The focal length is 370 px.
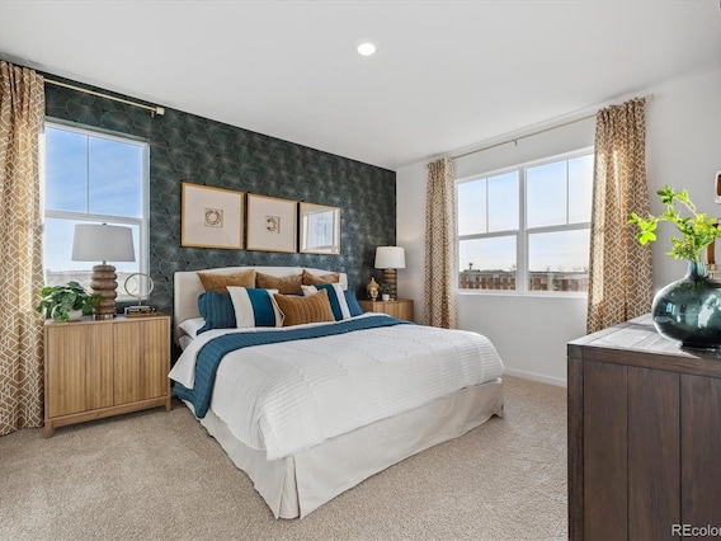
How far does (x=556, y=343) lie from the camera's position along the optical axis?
3700 millimetres

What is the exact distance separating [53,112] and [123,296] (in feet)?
4.99

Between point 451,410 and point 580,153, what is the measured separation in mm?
2794

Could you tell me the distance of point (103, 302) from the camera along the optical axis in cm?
267

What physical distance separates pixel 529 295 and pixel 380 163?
2.53 m

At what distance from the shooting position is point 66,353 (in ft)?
7.90

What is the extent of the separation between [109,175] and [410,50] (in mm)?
2664

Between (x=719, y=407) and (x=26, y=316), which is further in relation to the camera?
(x=26, y=316)

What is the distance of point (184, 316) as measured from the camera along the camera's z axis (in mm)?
3268

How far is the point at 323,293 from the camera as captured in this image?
3.36 metres

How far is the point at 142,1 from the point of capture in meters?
1.98

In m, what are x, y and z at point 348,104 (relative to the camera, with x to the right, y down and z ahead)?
(-0.11, -1.47, 3.24)

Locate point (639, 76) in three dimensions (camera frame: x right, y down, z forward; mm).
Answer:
(2133, -1487, 2890)

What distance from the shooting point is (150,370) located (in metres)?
2.76

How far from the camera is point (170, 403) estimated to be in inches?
114

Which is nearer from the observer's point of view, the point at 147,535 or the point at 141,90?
the point at 147,535

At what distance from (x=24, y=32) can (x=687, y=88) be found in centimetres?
473

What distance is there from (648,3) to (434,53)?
46.0 inches

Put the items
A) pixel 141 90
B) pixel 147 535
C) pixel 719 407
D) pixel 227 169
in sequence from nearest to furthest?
pixel 719 407 → pixel 147 535 → pixel 141 90 → pixel 227 169

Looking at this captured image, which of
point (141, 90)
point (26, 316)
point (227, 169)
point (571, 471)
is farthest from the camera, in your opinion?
point (227, 169)

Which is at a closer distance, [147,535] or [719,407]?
[719,407]

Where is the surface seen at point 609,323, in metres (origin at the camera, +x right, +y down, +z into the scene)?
(2.12, 0.45, 3.20)

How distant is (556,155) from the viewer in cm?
371
